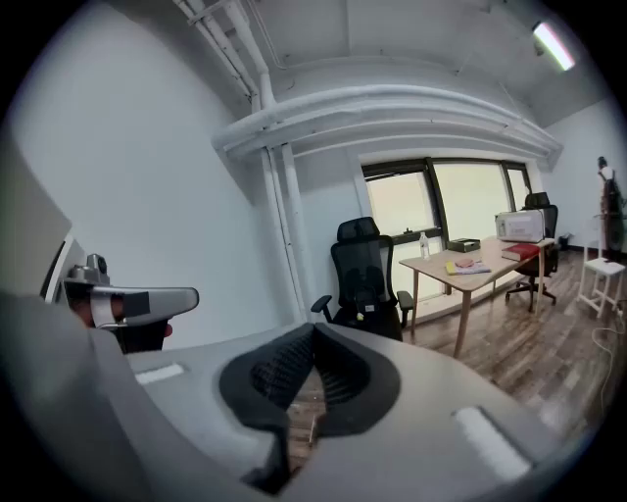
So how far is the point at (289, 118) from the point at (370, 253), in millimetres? 1290
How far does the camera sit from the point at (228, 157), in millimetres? 1082
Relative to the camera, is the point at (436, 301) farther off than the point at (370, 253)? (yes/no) Yes
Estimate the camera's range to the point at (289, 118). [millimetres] 941
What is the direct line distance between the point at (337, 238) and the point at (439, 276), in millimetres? 810
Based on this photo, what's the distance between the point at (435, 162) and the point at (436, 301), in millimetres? 1736
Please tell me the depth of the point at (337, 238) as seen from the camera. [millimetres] 1262
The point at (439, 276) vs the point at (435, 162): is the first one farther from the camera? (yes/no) No
